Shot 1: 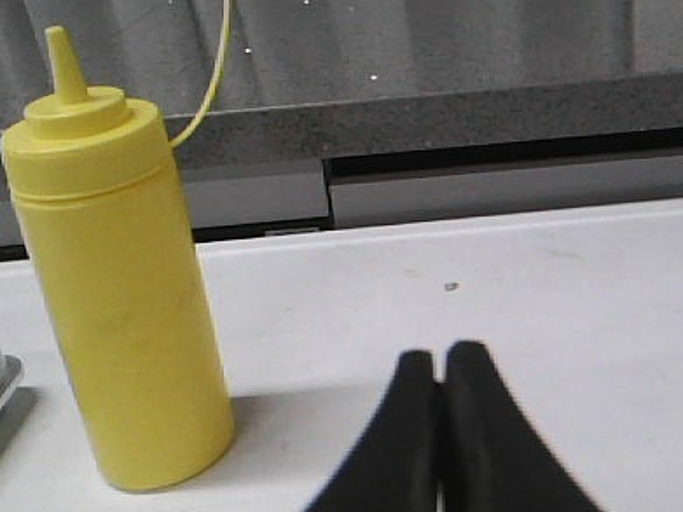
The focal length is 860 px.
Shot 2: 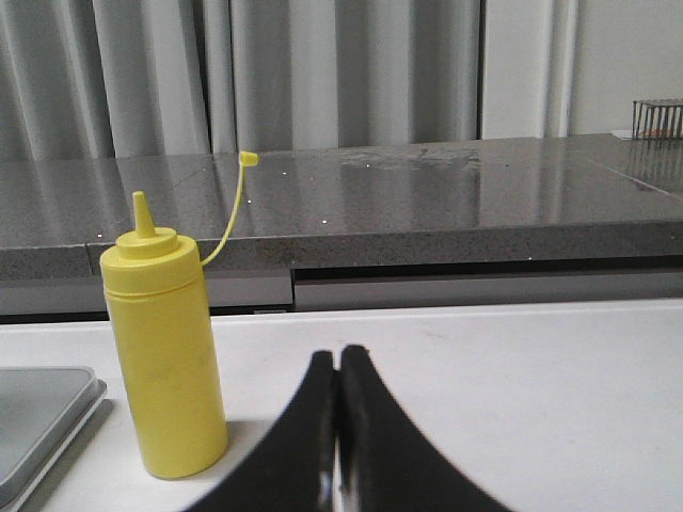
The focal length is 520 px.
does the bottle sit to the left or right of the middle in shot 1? left
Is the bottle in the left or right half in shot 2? left
